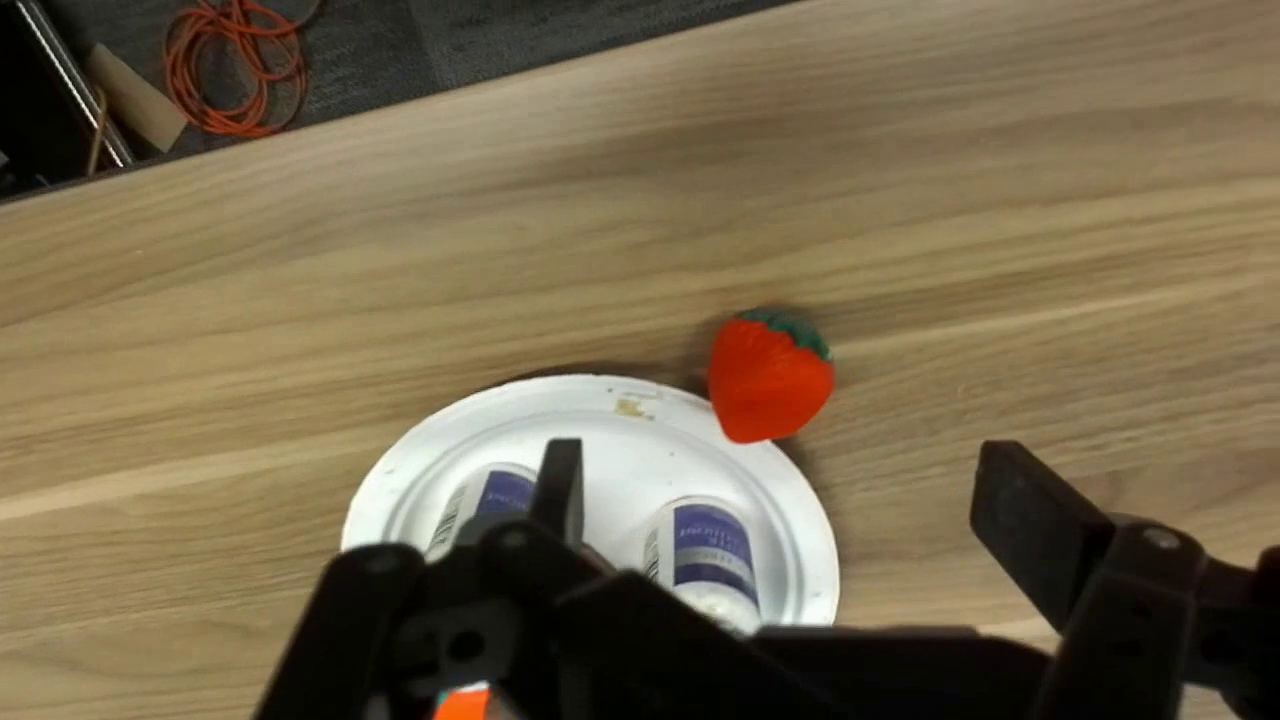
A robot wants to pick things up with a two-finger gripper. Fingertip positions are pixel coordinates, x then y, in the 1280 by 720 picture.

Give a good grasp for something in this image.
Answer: [[680, 380], [851, 332]]

